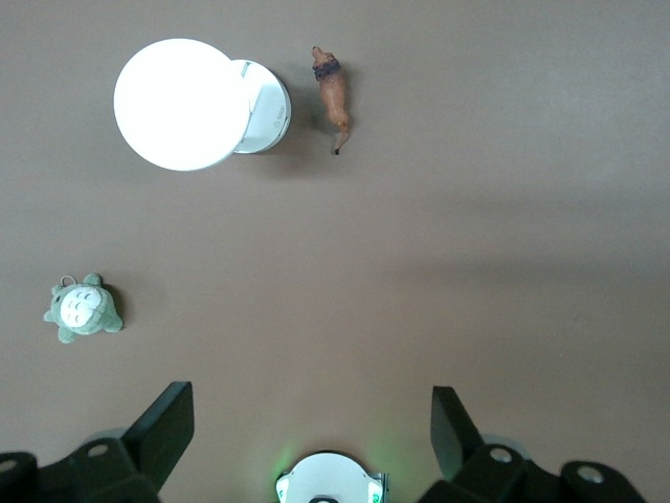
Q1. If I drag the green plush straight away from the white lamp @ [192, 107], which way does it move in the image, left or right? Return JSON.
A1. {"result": "left"}

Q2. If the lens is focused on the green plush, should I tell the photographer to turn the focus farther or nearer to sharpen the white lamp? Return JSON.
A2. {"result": "nearer"}

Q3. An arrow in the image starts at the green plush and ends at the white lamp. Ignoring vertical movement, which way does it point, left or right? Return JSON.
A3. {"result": "right"}

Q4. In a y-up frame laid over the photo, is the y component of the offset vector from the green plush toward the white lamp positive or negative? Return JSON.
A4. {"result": "positive"}

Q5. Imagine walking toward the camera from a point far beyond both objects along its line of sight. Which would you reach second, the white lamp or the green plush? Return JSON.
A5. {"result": "the white lamp"}

